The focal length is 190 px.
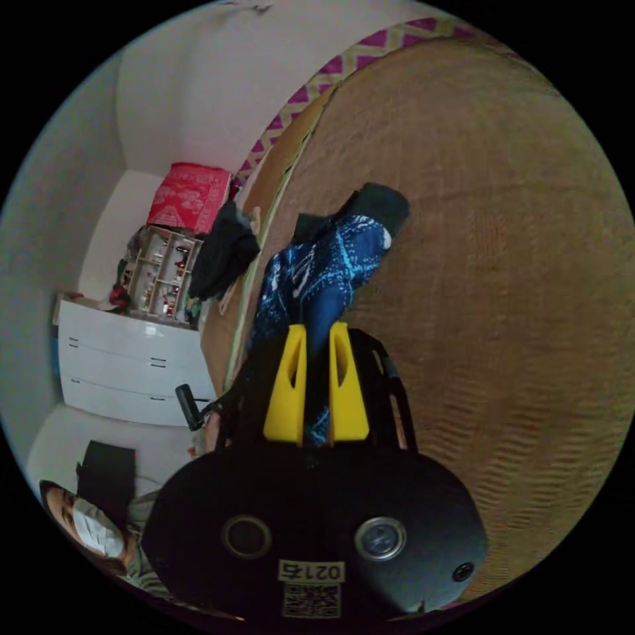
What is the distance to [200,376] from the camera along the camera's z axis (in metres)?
2.167

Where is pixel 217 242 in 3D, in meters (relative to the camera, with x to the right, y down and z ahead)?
(-0.364, -0.286, 0.574)

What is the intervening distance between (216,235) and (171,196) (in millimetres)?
2462

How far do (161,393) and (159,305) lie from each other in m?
1.273

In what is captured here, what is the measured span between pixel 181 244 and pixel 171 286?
2.152 ft

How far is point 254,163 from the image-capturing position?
1.808m

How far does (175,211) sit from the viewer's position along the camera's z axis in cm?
181.0

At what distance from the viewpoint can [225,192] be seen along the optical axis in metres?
2.070

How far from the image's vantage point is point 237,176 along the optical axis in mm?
2071

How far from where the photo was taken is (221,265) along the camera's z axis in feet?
1.981

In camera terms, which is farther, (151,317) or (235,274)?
(151,317)

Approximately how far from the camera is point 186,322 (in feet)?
7.779

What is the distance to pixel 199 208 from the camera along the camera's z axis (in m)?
1.954

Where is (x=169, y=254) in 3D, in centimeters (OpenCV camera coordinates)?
(-226.9, -101.8, 216.0)

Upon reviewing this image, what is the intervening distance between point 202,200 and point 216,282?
232.0cm

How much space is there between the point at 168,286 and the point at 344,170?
3.027 meters

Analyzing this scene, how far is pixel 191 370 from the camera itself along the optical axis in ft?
6.886

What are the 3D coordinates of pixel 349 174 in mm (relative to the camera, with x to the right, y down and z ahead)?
(59, -297, 303)

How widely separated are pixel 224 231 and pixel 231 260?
110mm
